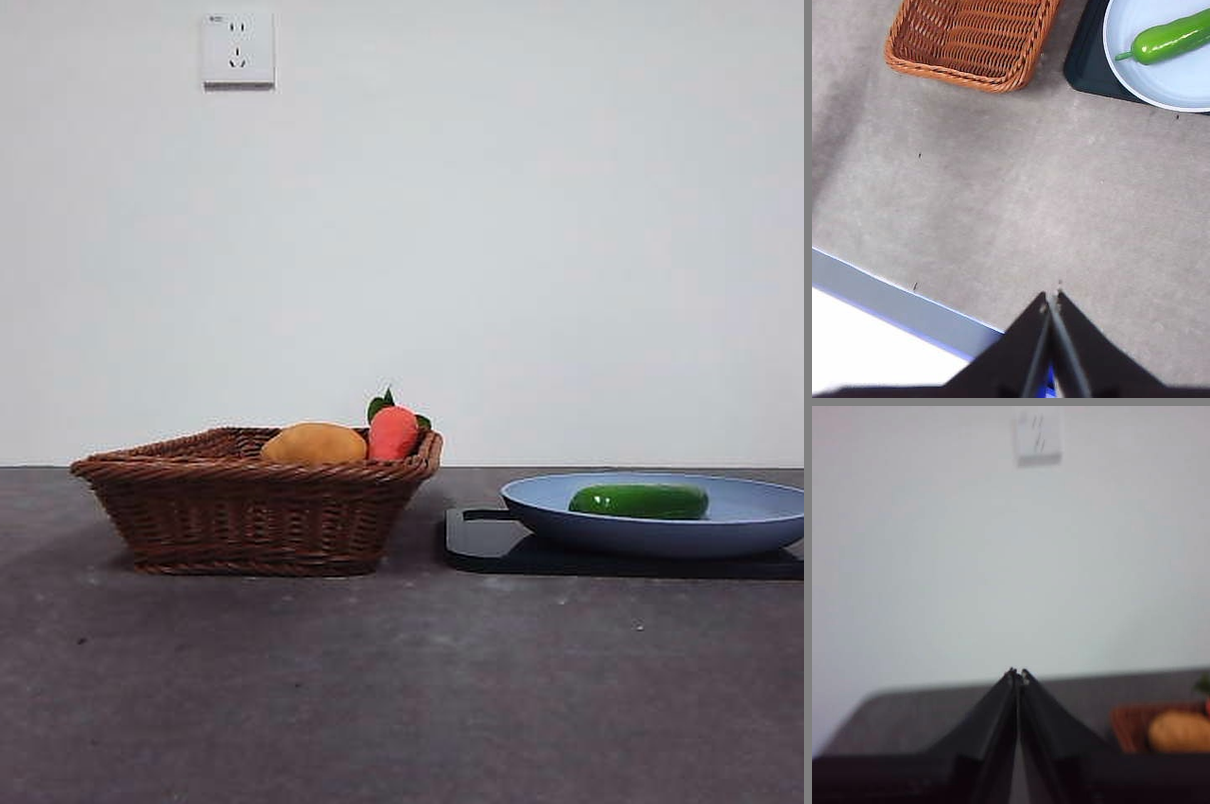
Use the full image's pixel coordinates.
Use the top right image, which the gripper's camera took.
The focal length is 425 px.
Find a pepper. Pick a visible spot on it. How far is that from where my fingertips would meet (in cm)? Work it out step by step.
Where the fingertips would meet: at (1050, 302), depth ≈ 13.4 cm
Pepper: at (1195, 27), depth ≈ 38.9 cm
Ahead = object depth - fingertip depth = 38.9 - 13.4 = 25.5 cm
Right of the fingertips ≈ 13.1 cm
Down from the fingertips ≈ -20.1 cm
Total distance = √(ahead² + right² + down²) = √(25.5² + 13.1² + (-20.1)²) = 35.0 cm
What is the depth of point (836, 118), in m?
0.58
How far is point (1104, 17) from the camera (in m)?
0.43
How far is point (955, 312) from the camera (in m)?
0.45
